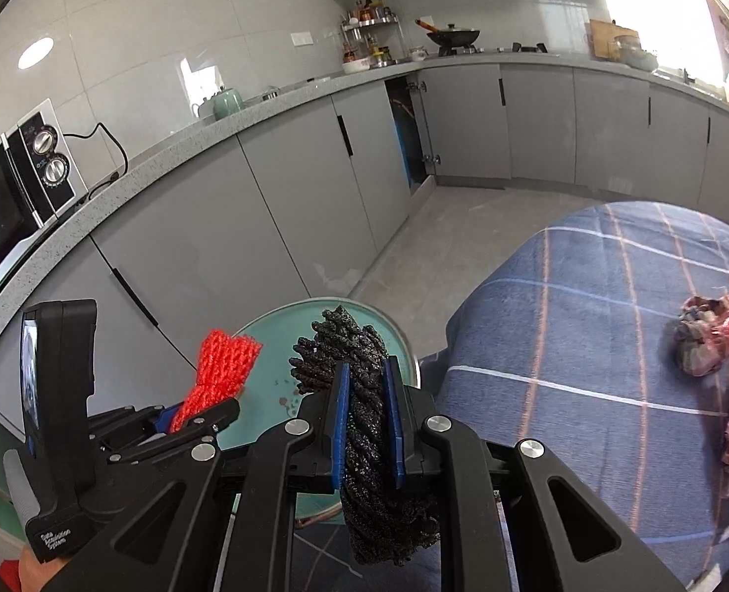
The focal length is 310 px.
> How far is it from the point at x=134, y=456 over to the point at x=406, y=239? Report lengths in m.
1.382 meters
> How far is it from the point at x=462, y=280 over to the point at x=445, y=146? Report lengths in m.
0.888 meters
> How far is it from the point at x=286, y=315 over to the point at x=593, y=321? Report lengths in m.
0.290 meters
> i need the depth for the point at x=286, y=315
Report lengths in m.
0.319 meters
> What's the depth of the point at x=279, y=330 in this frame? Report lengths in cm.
32.4 centimeters
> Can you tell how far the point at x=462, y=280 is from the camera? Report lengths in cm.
112.4 centimeters
